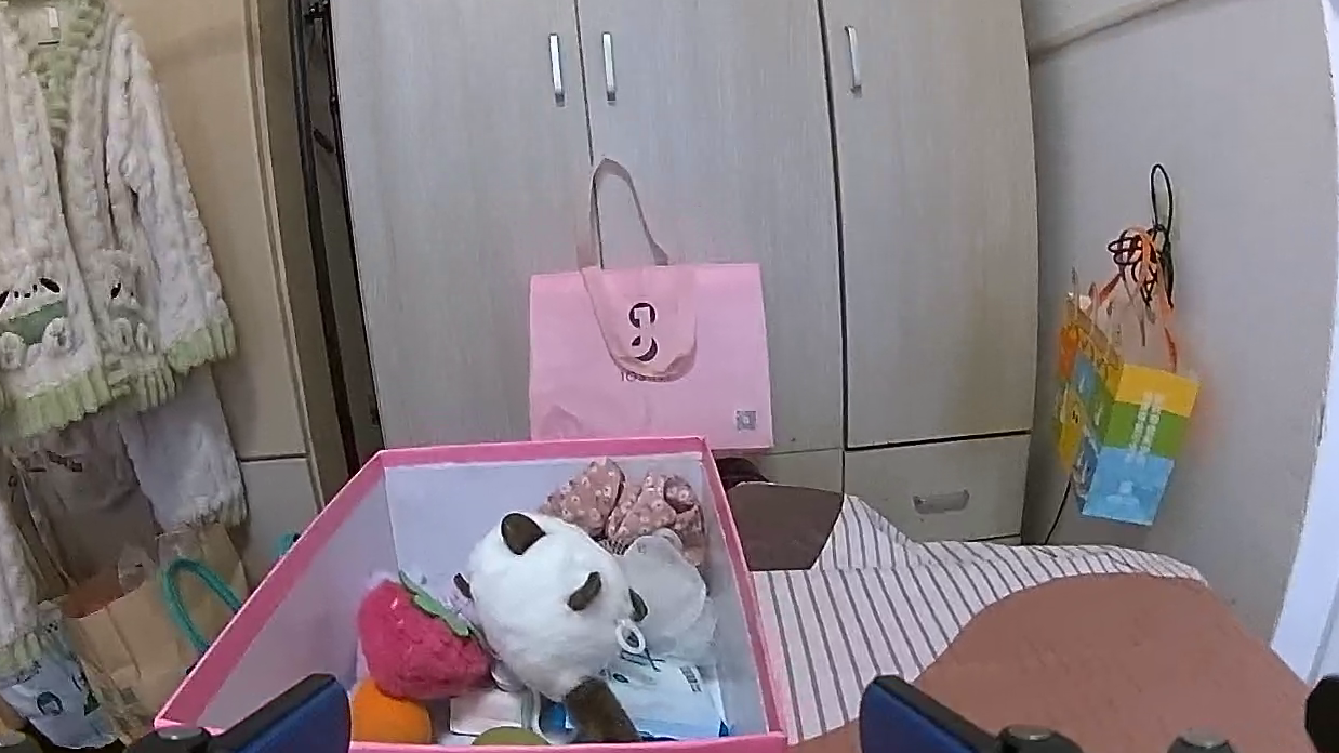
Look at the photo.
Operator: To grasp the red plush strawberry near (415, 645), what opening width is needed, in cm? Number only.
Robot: 5.2
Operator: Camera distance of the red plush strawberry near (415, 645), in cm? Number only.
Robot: 35.8
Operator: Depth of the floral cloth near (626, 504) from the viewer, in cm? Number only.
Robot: 44.0
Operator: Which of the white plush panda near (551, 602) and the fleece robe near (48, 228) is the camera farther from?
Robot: fleece robe
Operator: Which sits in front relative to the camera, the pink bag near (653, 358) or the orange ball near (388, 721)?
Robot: orange ball
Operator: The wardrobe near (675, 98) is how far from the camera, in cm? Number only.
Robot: 103.3
